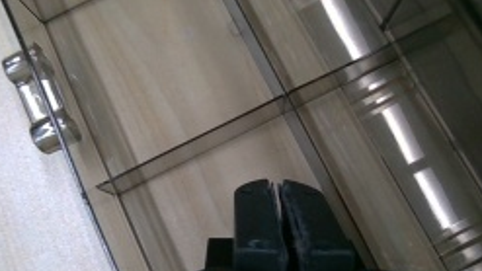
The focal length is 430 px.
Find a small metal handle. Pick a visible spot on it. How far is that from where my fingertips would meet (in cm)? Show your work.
Where the fingertips would meet: pixel (265, 207), depth ~ 11.2 cm
Small metal handle: pixel (14, 63), depth ~ 13.5 cm
Forward = object depth - fingertip depth = 13.5 - 11.2 = 2.3 cm
Right of the fingertips ~ -7.8 cm
Down from the fingertips ~ -4.5 cm
Straight-line distance = sqrt(forward**2 + right**2 + down**2) = sqrt(2.3**2 + (-7.8)**2 + (-4.5)**2) = 9.3 cm
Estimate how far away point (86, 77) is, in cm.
15.3
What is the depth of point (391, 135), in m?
0.15
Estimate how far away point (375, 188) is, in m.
0.14
